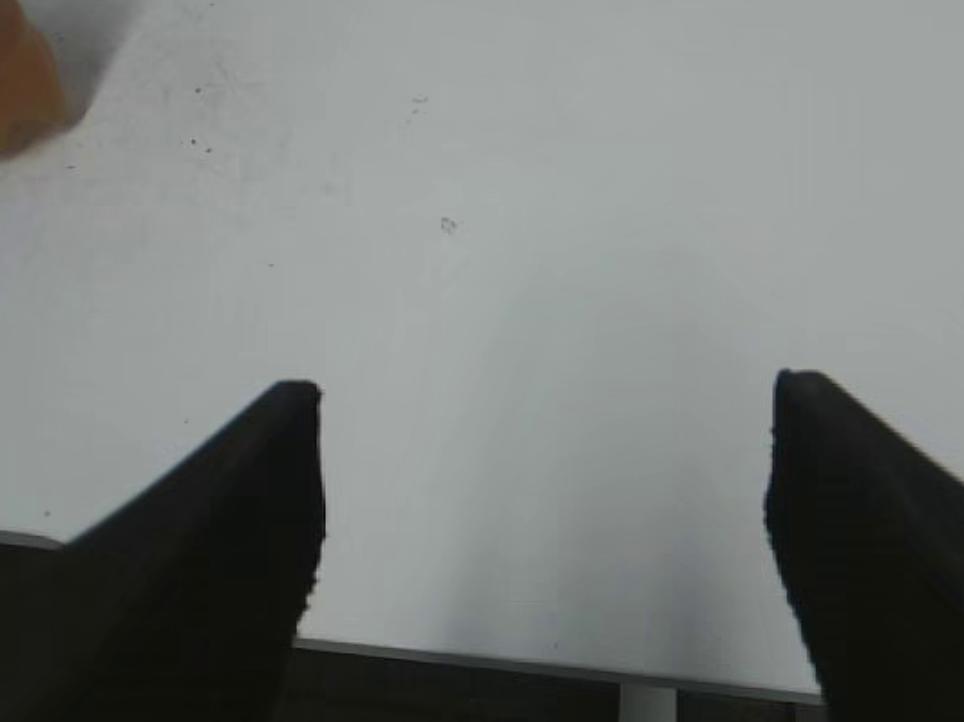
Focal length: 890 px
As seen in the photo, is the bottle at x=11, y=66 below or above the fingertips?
Above.
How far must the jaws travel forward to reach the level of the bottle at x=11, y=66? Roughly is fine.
28 cm.
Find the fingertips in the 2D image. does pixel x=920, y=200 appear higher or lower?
Higher.
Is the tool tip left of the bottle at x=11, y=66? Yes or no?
No.
